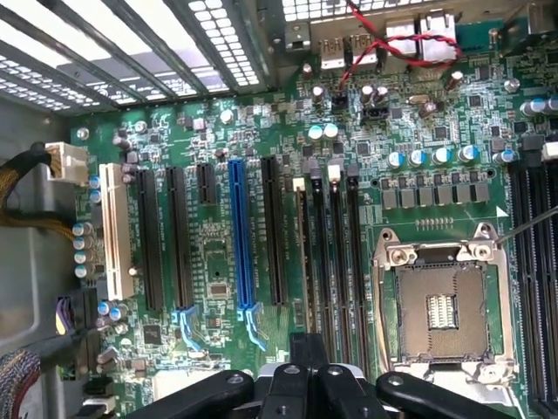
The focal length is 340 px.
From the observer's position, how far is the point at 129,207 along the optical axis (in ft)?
0.746

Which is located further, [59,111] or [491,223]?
[59,111]

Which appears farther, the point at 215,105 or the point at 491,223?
the point at 215,105

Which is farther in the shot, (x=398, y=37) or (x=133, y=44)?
(x=398, y=37)

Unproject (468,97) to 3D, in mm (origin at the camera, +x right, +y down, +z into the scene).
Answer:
(113, -69, 202)

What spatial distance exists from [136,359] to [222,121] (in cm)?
16.7

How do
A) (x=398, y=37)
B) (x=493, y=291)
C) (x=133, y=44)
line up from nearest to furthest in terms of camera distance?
(x=133, y=44)
(x=398, y=37)
(x=493, y=291)

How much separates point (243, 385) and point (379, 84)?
18.6 cm

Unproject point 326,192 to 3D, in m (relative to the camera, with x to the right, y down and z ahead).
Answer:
(0.030, -0.013, 0.211)

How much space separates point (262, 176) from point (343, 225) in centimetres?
5.8

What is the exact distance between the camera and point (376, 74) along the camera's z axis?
208 mm

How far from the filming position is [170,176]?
8.45 inches

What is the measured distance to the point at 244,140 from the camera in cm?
21.9

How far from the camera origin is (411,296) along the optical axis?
205 millimetres

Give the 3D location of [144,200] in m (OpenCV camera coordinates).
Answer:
(-0.085, -0.008, 0.217)

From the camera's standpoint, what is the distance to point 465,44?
195 mm

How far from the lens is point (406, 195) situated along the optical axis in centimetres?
20.1

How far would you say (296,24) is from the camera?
17.9 cm

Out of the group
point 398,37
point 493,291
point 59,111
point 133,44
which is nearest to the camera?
point 133,44

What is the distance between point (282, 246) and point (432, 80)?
0.442 ft

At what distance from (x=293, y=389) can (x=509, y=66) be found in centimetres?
21.8

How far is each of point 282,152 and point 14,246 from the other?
6.52 inches

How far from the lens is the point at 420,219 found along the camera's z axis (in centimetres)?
20.6
